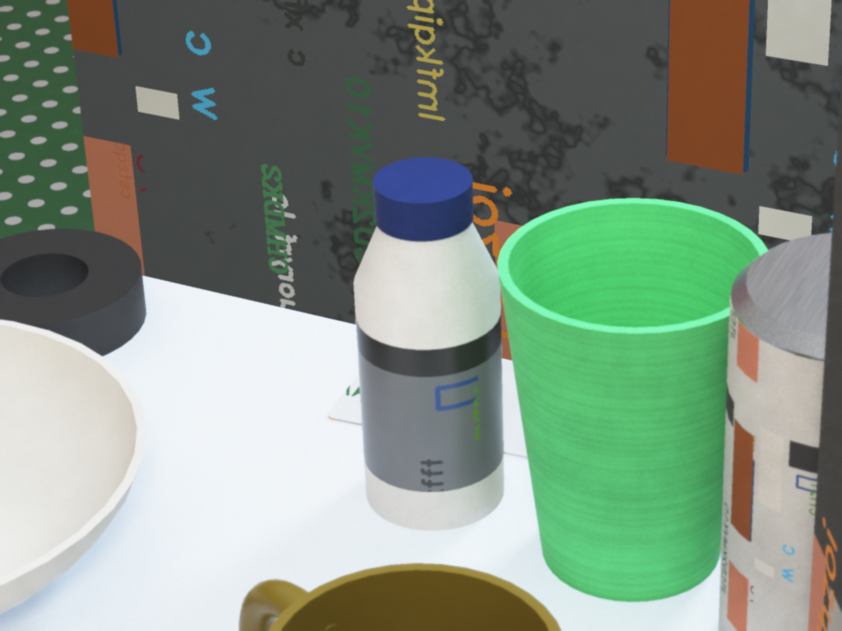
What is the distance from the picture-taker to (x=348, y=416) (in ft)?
2.646

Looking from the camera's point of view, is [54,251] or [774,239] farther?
[774,239]

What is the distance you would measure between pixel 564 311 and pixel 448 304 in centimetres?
3.9

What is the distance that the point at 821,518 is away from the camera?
1.963 ft

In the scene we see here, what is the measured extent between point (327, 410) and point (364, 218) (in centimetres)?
46.3

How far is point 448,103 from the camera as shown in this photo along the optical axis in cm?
120.6

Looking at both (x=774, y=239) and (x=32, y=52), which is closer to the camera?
(x=774, y=239)

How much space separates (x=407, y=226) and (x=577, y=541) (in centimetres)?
10.7

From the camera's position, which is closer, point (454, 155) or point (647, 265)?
point (647, 265)

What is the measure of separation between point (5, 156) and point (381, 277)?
194.9 centimetres

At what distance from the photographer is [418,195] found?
70.2 cm

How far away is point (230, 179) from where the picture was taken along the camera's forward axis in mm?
1296

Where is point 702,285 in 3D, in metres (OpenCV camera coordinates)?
(0.086, -0.009, 0.718)

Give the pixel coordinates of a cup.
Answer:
[625,388]

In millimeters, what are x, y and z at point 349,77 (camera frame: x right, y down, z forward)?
(-37, -123, 1226)

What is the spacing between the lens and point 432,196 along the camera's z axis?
0.701 meters

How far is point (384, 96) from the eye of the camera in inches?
48.10

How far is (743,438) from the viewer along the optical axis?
0.639m
